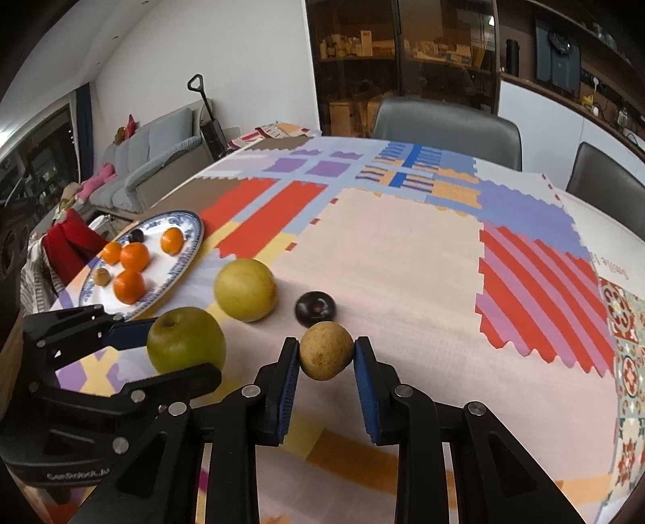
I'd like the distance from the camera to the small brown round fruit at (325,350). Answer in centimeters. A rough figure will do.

Somewhere near 10 cm.

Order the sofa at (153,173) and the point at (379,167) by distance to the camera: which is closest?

It's the point at (379,167).

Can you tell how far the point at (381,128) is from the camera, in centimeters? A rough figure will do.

The depth is 51 cm.

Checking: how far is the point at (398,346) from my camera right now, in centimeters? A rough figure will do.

Around 17 cm.

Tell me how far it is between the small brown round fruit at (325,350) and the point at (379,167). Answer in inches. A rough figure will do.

Close to 14 in.

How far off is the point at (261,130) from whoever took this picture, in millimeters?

It's about 1371 mm away.

